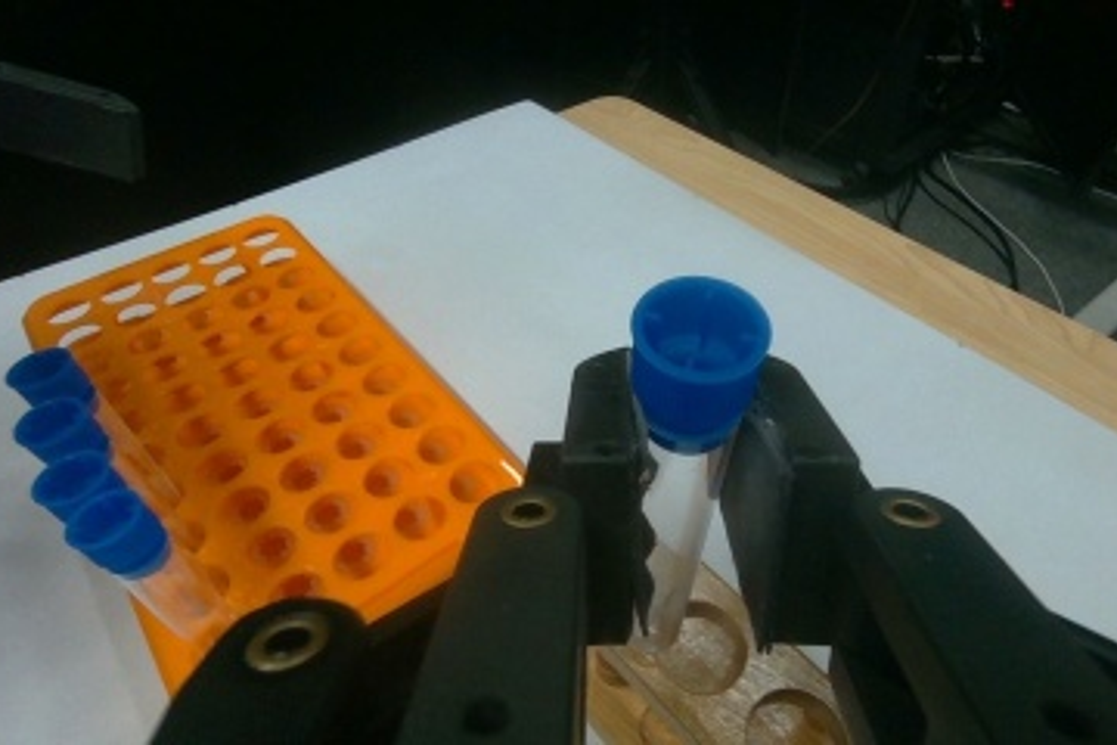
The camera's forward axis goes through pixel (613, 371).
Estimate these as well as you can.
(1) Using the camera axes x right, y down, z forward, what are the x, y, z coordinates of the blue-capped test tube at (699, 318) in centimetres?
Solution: 0.9, -0.5, 6.8
